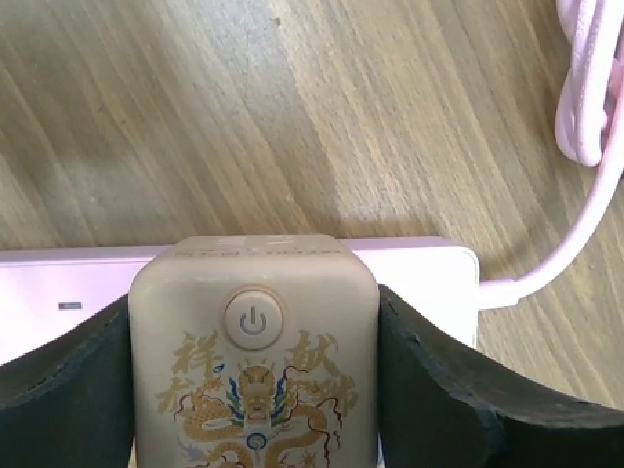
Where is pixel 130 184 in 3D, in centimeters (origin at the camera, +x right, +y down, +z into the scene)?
(-6.7, -1.8, 19.6)

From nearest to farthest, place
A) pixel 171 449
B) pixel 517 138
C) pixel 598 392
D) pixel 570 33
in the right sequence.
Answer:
1. pixel 171 449
2. pixel 570 33
3. pixel 517 138
4. pixel 598 392

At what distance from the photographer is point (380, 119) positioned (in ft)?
0.657

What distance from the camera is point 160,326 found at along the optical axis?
0.116m

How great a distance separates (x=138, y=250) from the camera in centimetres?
18.8

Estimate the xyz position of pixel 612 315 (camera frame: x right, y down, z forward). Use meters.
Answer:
(0.120, 0.033, 0.225)

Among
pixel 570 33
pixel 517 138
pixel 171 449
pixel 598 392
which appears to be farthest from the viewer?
pixel 598 392

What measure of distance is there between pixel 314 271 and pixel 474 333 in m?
0.094

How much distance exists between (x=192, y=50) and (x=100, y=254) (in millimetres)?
78

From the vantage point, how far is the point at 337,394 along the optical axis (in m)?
0.121

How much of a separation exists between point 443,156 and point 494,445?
0.507 ft

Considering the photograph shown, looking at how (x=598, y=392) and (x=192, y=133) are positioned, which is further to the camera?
(x=598, y=392)

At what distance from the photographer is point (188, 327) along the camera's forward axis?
11.7cm

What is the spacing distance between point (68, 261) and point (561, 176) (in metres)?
0.181

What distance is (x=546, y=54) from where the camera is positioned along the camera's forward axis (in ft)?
0.661

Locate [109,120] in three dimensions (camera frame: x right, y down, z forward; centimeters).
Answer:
(-7.3, -4.1, 19.1)

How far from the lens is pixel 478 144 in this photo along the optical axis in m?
0.206

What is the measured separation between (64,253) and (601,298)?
206mm

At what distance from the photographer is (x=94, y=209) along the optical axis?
0.197 meters

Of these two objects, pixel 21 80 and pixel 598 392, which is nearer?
pixel 21 80

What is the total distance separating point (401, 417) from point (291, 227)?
0.107 metres

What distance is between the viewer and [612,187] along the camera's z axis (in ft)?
0.614
